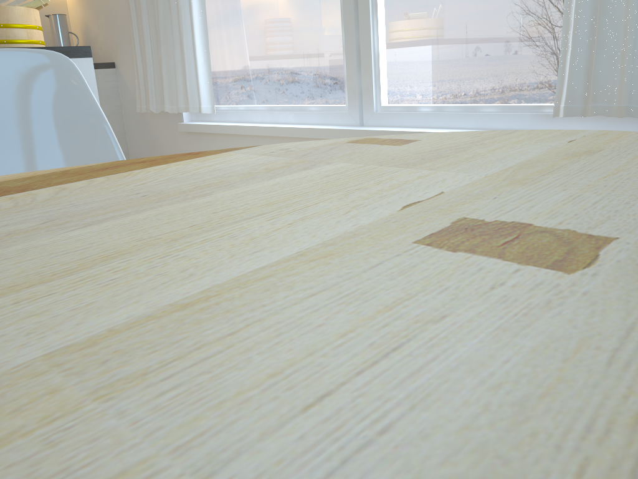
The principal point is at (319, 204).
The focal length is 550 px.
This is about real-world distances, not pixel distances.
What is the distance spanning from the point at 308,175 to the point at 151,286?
276 mm

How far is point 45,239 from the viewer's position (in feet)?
1.23

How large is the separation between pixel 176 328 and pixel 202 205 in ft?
0.72

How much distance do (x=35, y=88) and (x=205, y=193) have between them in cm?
77

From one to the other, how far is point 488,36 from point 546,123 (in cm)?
41

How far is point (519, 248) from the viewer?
0.30 m

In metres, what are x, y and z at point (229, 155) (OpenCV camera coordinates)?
(-0.11, -0.06, 0.70)

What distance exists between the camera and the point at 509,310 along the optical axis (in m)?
0.22

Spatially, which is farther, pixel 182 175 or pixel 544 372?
pixel 182 175

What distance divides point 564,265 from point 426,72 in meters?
2.16

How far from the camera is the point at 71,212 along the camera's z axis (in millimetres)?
446

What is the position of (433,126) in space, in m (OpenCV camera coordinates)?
(0.48, -0.33, 2.32)

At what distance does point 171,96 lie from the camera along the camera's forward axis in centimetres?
324

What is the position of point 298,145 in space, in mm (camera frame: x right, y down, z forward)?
(-28, -81, 749)

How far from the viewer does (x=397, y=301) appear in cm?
24

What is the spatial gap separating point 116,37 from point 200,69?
1.07 m

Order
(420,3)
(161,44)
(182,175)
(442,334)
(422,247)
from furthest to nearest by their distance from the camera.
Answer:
(161,44) → (420,3) → (182,175) → (422,247) → (442,334)

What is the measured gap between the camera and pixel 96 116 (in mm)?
1093

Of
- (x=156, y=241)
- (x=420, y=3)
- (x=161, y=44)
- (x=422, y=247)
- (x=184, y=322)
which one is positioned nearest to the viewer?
(x=184, y=322)

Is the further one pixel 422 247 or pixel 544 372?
pixel 422 247

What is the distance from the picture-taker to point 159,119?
143 inches

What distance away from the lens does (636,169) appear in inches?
18.3

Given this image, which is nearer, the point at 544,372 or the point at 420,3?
the point at 544,372
